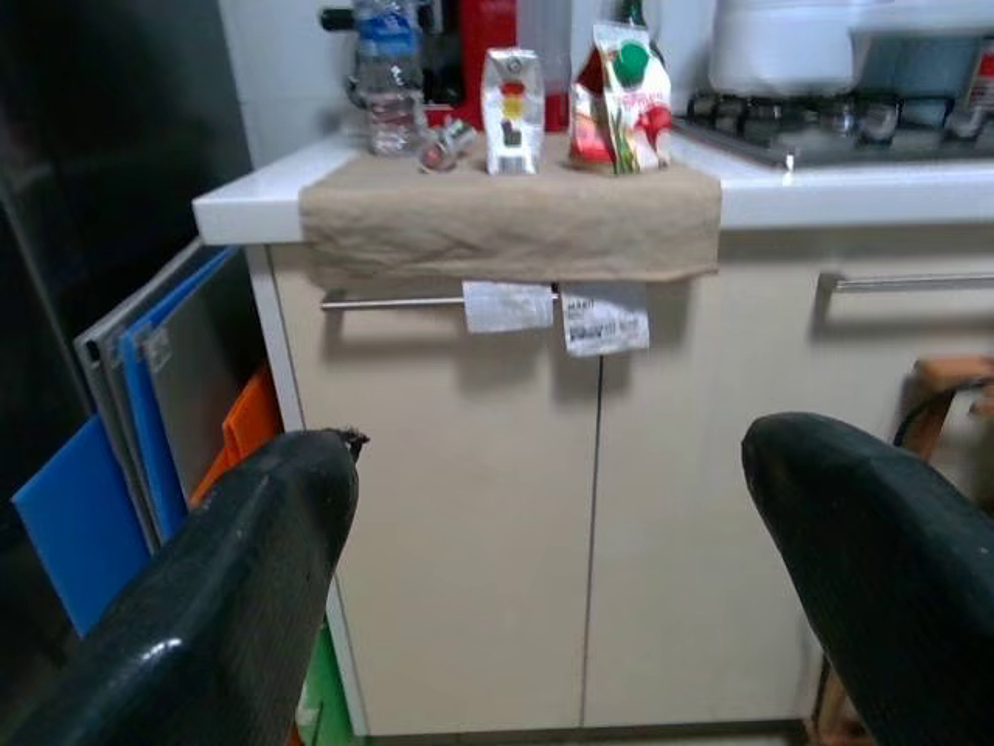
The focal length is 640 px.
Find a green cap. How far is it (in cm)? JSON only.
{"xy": [631, 64], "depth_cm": 51.2}
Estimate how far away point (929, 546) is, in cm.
6.3
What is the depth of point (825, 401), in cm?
59.9
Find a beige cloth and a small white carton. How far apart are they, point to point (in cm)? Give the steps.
Beige cloth: pixel (513, 216), depth ≈ 49.1 cm
Small white carton: pixel (513, 109), depth ≈ 52.8 cm
Gap in the image plane ≈ 9.9 cm
Depth gap = 52.8 - 49.1 = 3.7 cm
Distance = √(gap in the image plane² + depth gap²) = √(9.9² + 3.7²) = 10.6 cm
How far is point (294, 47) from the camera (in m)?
0.874
